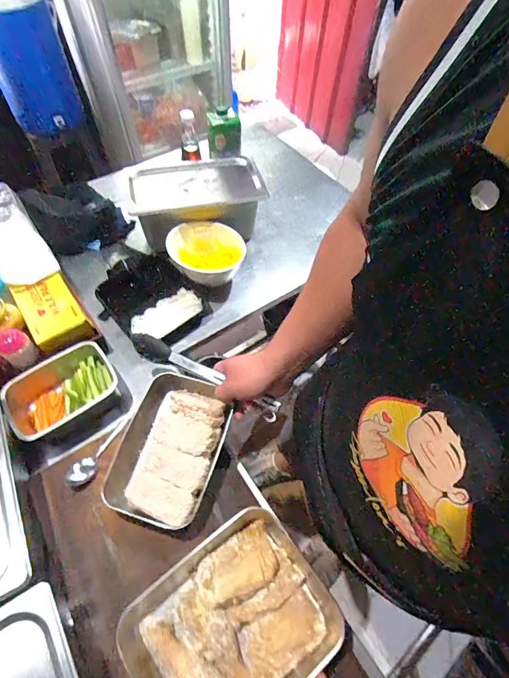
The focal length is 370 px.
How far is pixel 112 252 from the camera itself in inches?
35.86

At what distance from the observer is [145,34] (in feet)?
4.78

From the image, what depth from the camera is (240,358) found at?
0.60 meters

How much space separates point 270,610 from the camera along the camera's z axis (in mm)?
493

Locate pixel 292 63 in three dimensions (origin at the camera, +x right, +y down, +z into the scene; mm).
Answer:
(245, -1788, 2387)

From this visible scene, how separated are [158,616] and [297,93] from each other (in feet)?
9.30

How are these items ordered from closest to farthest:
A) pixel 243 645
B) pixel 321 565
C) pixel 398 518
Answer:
pixel 398 518 < pixel 243 645 < pixel 321 565

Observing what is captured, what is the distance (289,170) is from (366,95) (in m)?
1.58

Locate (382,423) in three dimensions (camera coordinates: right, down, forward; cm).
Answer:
(9.8, 6.4, 28.0)

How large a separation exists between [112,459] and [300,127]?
2.52 meters

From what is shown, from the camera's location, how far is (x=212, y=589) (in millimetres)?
501

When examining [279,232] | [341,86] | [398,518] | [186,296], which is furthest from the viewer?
[341,86]

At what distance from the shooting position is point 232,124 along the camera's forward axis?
861 mm

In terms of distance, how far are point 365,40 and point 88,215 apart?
1.93m

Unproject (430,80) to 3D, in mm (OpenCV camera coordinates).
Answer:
(105, -153, 219)

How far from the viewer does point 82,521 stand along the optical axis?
1.882 feet

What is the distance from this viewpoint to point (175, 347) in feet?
2.57

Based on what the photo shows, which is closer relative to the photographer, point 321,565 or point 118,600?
point 118,600

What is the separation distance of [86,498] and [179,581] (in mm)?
194

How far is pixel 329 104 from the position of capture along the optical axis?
2.23m

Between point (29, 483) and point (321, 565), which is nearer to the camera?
point (29, 483)

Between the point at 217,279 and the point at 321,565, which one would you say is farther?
the point at 321,565

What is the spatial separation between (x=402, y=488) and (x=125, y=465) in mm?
488
